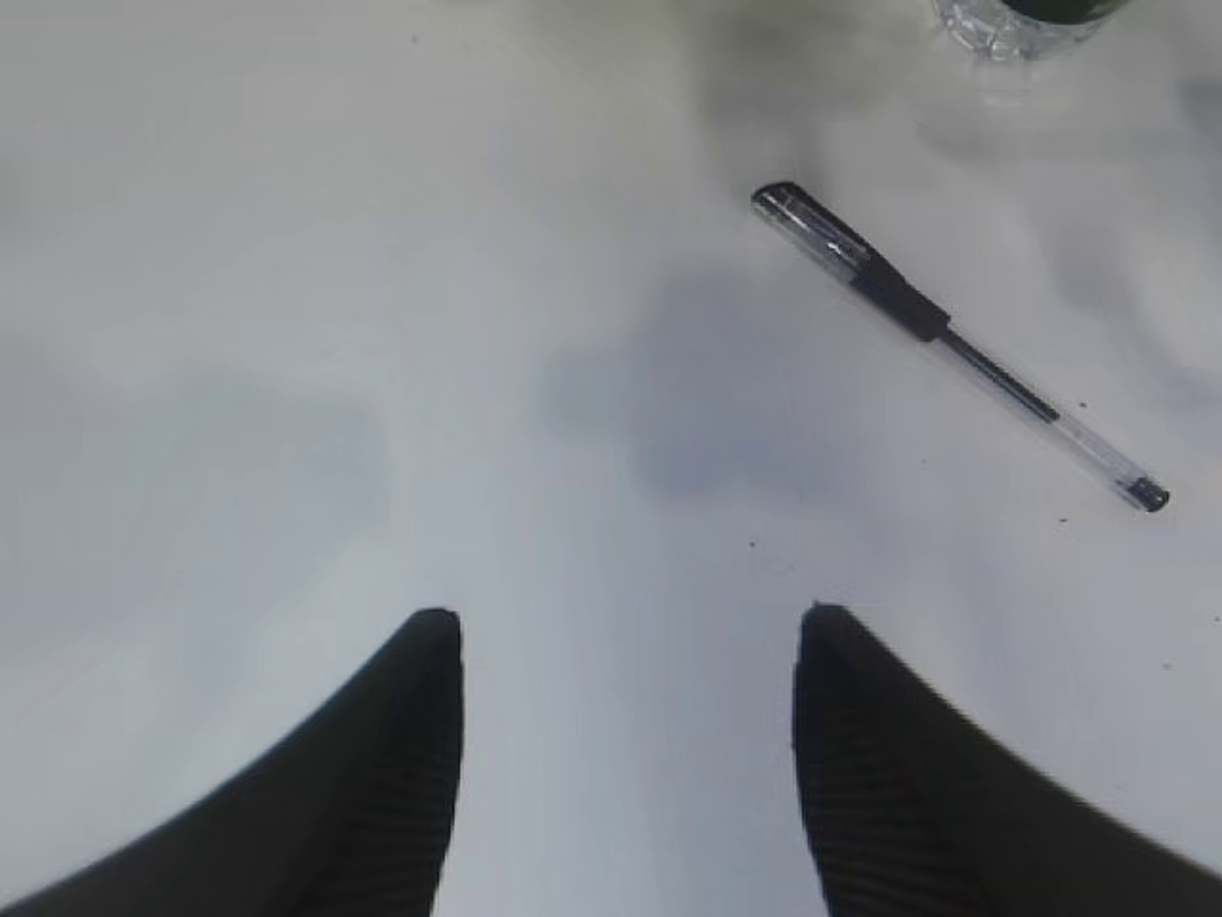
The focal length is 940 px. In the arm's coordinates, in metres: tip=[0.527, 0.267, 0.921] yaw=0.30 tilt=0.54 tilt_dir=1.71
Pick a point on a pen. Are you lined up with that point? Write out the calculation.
Pen: pixel (808, 224)
Going straight down, the gripper lands at: (572, 625)
Offset right in the picture ≈ 0.068 m
Offset up in the picture ≈ 0.117 m
Picture right, in the arm's axes = (cos(yaw), sin(yaw)) = (cos(0.30), sin(0.30)) = (0.955, 0.296)
Picture up, in the arm's axes = (-sin(yaw), cos(yaw)) = (-0.296, 0.955)
Move = offset right × picture right + offset up × picture up = 0.068 × (0.955, 0.296) + 0.117 × (-0.296, 0.955) = (0.030, 0.132) m
Goal = tip + move = (0.527, 0.267) + (0.030, 0.132) = (0.557, 0.399) m
Distance to move = √(0.030² + 0.132²) = 0.135 m
Lined up (within 0.02 m)? 0.135 ≥ 0.02, so no
